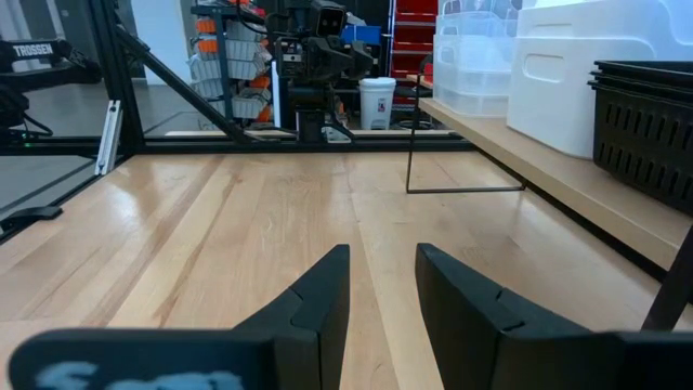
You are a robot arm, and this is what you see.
**How far away from the viewer does point column 264, row 69 sit? A rough figure will do.**
About 290 centimeters.

**Point column 342, row 254 nearer to the lens than point column 361, row 313? Yes or no?**
yes

**Give me the direct distance from point column 534, row 55 to point column 627, row 219. A rough figure will do.**
Estimated: 18 centimeters.

**Give the depth of point column 486, row 95 relative to the camera. A rough figure will do.**
37 centimeters or so.

**I want to know how far point column 534, row 55 is from the camera. A rough figure will do.**
Roughly 29 centimeters.

**how far is it point column 486, row 95 to point column 342, row 254
A rough figure will do.**
It's about 33 centimeters.

